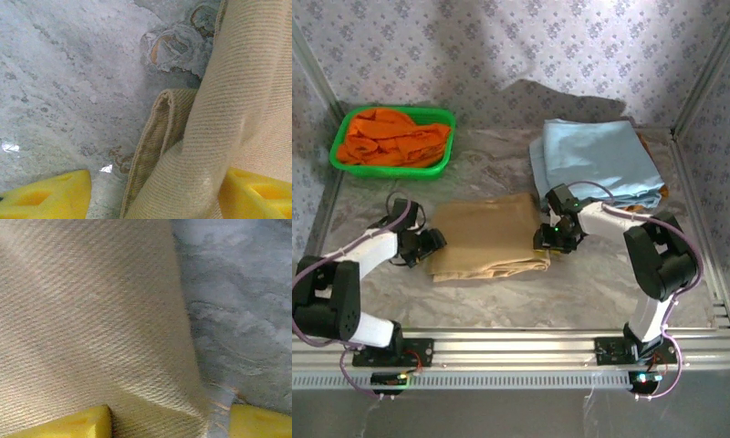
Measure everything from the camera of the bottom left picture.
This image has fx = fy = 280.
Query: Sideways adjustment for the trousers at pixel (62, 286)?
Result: Left by 3.4 centimetres.
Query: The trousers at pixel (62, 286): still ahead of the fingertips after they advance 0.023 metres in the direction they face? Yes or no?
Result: No.
